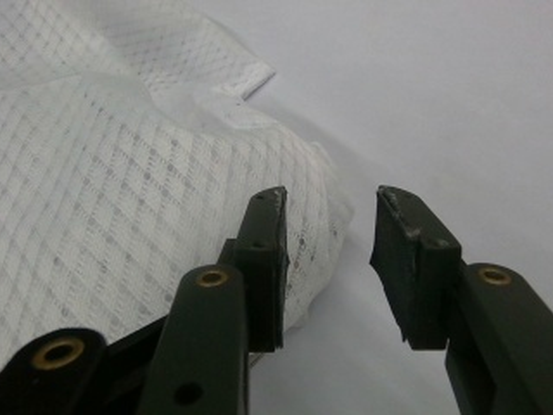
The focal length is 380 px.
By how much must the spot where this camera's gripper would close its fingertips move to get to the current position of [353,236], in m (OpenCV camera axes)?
(0.017, 0.007, 0.064)

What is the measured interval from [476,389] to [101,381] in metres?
0.06

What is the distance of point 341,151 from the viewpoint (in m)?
0.20

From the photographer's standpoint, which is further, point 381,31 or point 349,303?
point 381,31

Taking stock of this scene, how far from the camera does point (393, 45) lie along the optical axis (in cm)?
23.0

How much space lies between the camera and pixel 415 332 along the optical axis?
0.252 feet

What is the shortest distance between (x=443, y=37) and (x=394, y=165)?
0.327 ft

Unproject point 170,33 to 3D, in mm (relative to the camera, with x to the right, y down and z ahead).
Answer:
(-74, -122, 270)

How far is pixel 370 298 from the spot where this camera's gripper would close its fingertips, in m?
0.06

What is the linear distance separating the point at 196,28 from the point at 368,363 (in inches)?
9.63

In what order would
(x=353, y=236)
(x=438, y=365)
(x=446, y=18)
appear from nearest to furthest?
(x=438, y=365) < (x=353, y=236) < (x=446, y=18)

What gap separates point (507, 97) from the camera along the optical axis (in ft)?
0.62

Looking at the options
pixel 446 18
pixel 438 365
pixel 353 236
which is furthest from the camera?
pixel 446 18

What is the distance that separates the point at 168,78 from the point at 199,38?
3.6cm

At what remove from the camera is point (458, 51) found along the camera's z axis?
21.4 centimetres

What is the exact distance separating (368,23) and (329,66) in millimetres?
46

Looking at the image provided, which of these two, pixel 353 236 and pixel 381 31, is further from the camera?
pixel 381 31

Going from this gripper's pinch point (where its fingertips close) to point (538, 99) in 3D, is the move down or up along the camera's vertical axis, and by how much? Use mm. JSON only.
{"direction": "up", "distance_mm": 63}

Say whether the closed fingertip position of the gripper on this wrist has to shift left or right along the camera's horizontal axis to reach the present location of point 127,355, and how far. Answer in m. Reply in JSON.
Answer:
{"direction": "left", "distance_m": 0.044}

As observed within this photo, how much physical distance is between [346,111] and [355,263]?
0.09 meters

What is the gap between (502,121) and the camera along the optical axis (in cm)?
18.4

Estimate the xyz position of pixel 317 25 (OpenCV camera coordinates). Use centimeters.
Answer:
(2.8, -12.6, 25.7)

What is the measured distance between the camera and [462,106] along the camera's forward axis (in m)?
0.20

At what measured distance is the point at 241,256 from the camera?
0.07 metres

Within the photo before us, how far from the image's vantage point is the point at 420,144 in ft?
0.62

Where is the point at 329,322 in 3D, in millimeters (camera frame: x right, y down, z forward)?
(23, 49, 159)

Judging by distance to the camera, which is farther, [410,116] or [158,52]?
[158,52]
